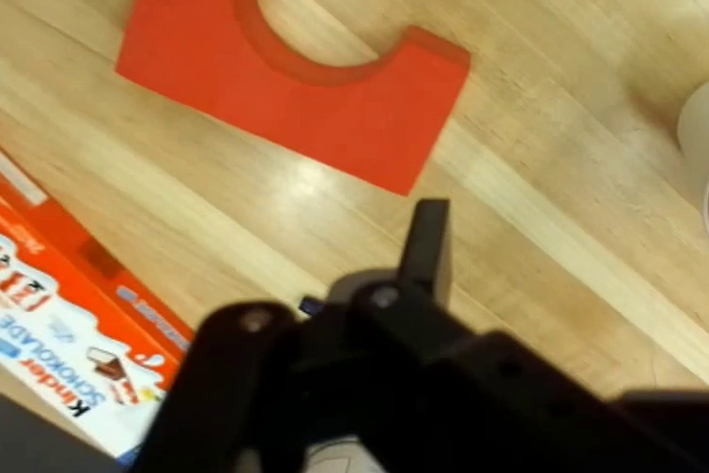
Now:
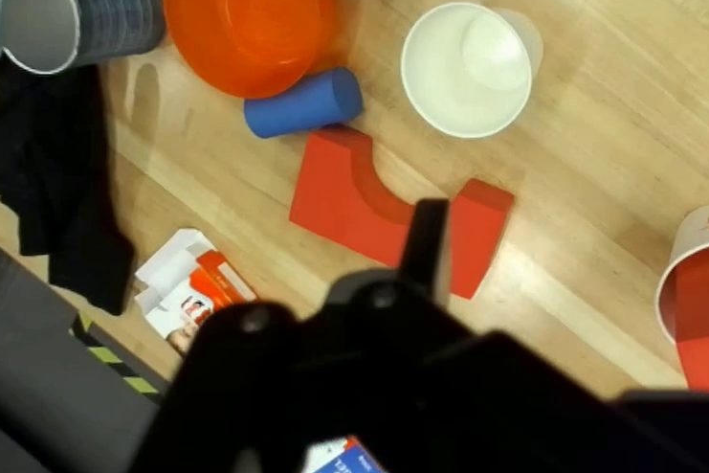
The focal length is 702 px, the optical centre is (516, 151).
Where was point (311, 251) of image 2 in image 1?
[144, 128]
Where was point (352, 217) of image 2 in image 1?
[228, 71]
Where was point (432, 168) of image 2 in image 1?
[350, 7]
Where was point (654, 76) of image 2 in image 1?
out of view
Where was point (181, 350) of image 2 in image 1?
out of view
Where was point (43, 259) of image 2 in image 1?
out of view
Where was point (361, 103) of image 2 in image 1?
out of view
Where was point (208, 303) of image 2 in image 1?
out of view
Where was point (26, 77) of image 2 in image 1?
out of view
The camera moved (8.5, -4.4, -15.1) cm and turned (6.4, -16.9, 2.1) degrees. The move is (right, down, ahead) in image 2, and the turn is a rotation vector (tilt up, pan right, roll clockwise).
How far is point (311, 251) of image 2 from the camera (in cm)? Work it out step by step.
Match in image 1: (144, 128)
Lens distortion: small
Without the rotation = (144, 128) rotated by (-6.4, 16.9, -2.1) degrees = (379, 214)
Disparity in x = 379 - 311 = 68 px
Pixels from centre = 379 - 516 = -137 px
Depth = (focal length · move right - pixels from centre · move ahead) / disparity = (702 · 8.5 - (-137) · (-15.1)) / 68 = (5967 - 2068.7) / 68 = 3898.3 / 68 = 57.3 cm
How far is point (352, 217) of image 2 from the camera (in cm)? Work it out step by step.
Match in image 1: (228, 71)
Lens distortion: small
Without the rotation = (228, 71) rotated by (-6.4, 16.9, -2.1) degrees = (450, 159)
Disparity in x = 450 - 352 = 98 px
Pixels from centre = 450 - 516 = -66 px
Depth = (focal length · move right - pixels from centre · move ahead) / disparity = (702 · 8.5 - (-66) · (-15.1)) / 98 = (5967 - 996.6) / 98 = 4970.4 / 98 = 50.7 cm
